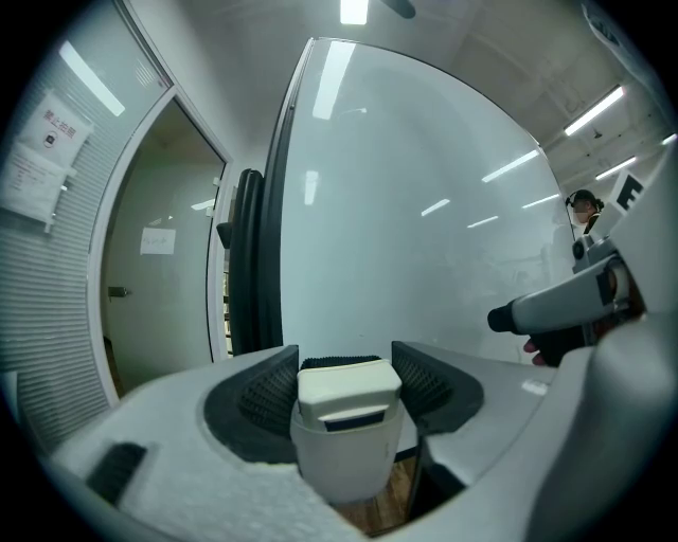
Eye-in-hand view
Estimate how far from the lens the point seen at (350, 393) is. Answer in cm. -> 6.2
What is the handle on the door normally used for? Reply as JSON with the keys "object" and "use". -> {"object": "door handle", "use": "opening and closing the door"}
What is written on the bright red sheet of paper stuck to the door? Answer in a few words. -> The paper on the door is white, not red.
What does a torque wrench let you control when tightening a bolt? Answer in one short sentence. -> It lets you control how much turning force is applied to the bolt.
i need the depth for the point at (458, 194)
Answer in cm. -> 16.3
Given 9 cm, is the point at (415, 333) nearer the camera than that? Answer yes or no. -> No.
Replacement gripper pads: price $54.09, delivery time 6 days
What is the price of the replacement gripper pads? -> The replacement gripper pads cost $54.09.
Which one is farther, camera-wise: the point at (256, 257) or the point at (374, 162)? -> point at (374, 162)
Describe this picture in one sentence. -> A fisheye view shows a gripper around a pale, rounded object in front of a large glossy white panel, with a door on the left and a person wearing a face mask at the right edge.
